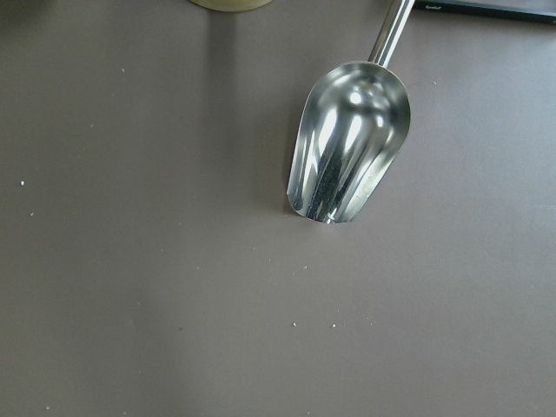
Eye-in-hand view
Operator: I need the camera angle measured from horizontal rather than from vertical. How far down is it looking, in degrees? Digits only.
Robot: 81
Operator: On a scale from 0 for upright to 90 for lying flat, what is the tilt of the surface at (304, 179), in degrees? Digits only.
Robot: 75
